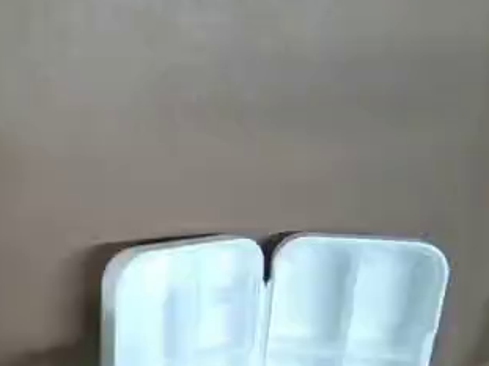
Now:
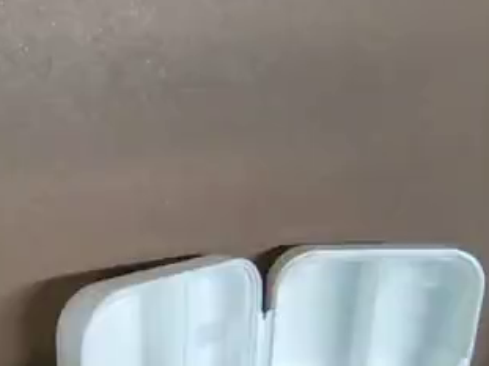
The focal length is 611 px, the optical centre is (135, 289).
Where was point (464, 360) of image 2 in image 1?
[430, 334]
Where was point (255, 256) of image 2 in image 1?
[262, 238]
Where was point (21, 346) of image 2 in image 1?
[77, 291]
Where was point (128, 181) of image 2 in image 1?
[164, 175]
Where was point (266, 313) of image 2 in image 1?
[267, 283]
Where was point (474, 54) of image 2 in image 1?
[466, 82]
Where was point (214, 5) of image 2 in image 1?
[237, 45]
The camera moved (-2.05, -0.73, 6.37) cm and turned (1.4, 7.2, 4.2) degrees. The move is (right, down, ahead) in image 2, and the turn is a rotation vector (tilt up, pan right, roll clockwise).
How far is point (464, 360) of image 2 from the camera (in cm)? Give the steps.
In image 1: (430, 334)
Lens distortion: small
Without the rotation = (430, 334) rotated by (-1.4, -7.2, -4.2) degrees = (344, 328)
Disparity in x = 344 - 464 = -120 px
Pixels from centre = 344 - 135 = 209 px
Depth = (focal length · move right - pixels from centre · move ahead) / disparity = (611 · (-2.05) - 209 · 6.37) / (-120) = (-1252.55 - 1331.33) / (-120) = -2583.88 / (-120) = 21.5 cm
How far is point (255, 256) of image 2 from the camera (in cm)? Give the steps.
In image 1: (262, 238)
Lens distortion: small
Without the rotation = (262, 238) rotated by (-1.4, -7.2, -4.2) degrees = (180, 248)
Disparity in x = 180 - 255 = -75 px
Pixels from centre = 180 - 135 = 45 px
Depth = (focal length · move right - pixels from centre · move ahead) / disparity = (611 · (-2.05) - 45 · 6.37) / (-75) = (-1252.55 - 286.65) / (-75) = -1539.2 / (-75) = 20.5 cm
